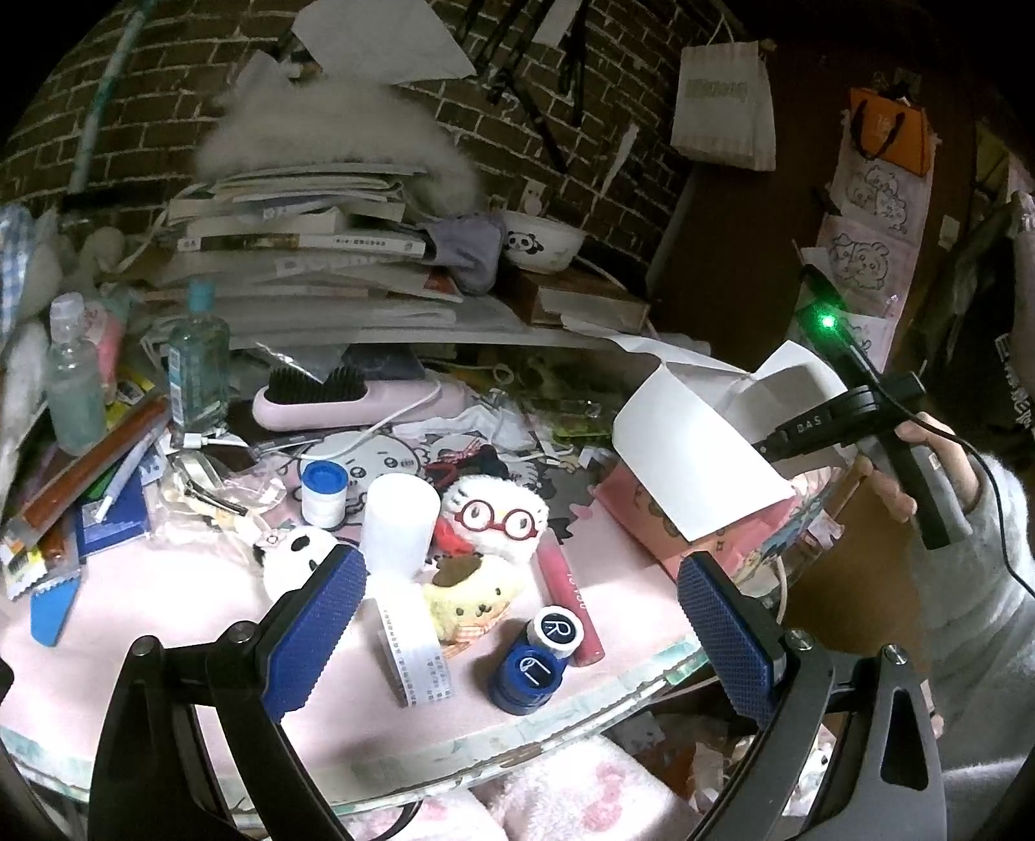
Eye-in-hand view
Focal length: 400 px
Q1. will need to grip the white cup at (397, 519), how wide is it
In centimetres, please.
A1. 3.7 cm.

Q2. For the white cup at (397, 519) and the panda bowl at (539, 243), which is farther from the camera?
A2. The panda bowl.

Q3. Tell me the distance from the viewpoint to the pink tube at (568, 595). In centimetres, please.
A3. 23.3 cm.

Q4. If I'm looking through this camera, how far away is the yellow plush at (469, 592)? In centimetres, please.
A4. 19.6 cm.

